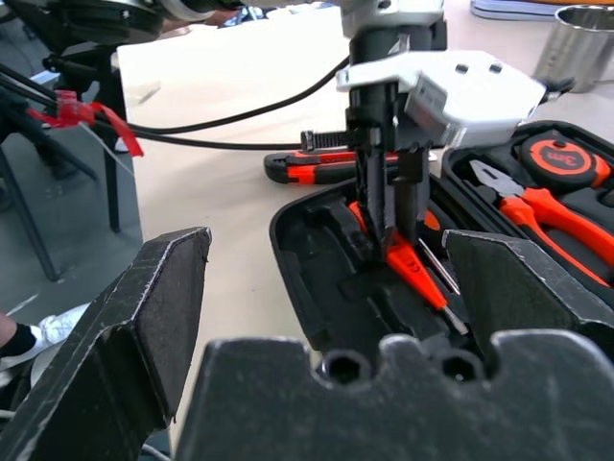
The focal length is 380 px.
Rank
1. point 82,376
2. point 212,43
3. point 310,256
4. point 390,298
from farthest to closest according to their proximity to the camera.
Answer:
point 212,43, point 310,256, point 390,298, point 82,376

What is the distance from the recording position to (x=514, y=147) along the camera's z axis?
330 millimetres

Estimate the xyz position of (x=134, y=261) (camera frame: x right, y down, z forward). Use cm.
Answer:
(-3.1, 0.7, 7.0)

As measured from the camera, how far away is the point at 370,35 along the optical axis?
20.4 centimetres

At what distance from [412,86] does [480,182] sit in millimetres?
152

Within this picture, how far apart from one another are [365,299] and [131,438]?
0.663ft

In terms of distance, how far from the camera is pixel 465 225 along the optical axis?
0.269 metres

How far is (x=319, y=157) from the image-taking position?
349 millimetres

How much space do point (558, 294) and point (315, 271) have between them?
208 millimetres

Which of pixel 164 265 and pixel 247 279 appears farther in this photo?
pixel 247 279

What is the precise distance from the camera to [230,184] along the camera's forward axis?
35.2 centimetres

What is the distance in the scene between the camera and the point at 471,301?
0.091 meters

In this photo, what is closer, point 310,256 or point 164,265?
point 164,265

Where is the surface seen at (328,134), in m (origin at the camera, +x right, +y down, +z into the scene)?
(0.016, -0.057, 0.242)

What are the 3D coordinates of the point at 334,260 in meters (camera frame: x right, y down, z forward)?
(0.022, 0.025, 0.275)

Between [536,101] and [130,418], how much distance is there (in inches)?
6.82

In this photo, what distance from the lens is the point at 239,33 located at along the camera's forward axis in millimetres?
607

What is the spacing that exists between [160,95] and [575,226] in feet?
1.484

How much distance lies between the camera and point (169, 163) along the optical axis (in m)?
0.377

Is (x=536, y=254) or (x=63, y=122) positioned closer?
(x=536, y=254)

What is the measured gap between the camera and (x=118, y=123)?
11.46 inches

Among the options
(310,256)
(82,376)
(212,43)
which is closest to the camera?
(82,376)

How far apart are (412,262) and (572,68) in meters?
0.349
